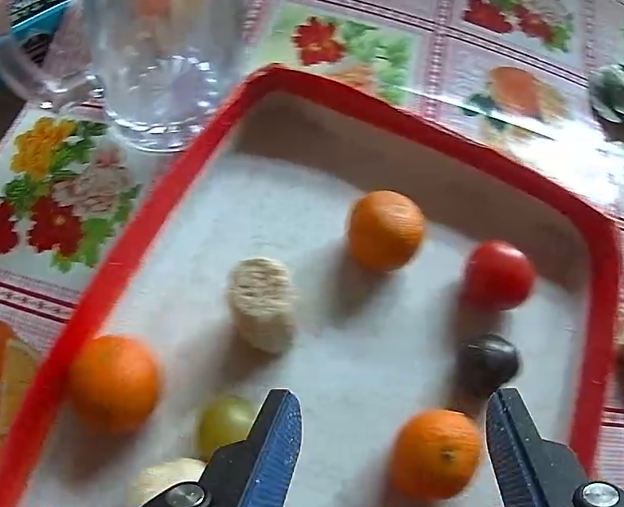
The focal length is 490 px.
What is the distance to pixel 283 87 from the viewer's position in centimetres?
24.5

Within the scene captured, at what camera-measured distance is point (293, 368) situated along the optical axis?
0.196 m

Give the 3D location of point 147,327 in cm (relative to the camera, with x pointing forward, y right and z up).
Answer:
(19.7, -7.0, -3.0)

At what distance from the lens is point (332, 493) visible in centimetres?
17.3

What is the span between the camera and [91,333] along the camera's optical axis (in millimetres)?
178

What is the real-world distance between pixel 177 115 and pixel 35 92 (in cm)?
7.3

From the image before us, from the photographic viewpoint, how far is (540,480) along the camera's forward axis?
7.4cm

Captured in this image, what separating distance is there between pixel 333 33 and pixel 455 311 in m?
0.195

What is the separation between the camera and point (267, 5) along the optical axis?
297mm

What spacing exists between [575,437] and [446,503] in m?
0.063

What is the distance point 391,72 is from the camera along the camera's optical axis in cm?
28.9

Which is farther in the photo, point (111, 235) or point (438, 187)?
point (438, 187)

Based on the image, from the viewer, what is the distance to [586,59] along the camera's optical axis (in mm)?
317

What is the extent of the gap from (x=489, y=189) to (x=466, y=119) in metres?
0.063

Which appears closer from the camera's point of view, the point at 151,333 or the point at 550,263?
the point at 151,333

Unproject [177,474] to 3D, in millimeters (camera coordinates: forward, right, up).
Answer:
(147, -47, -72)

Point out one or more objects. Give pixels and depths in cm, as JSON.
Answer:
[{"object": "red tray", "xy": [600, 310], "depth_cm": 20.7}, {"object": "dark plum", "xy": [489, 362], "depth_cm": 18.4}, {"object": "blue box", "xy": [19, 16], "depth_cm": 24.2}, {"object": "green grape", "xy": [226, 419], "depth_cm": 16.3}]

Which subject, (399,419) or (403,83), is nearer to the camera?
(399,419)
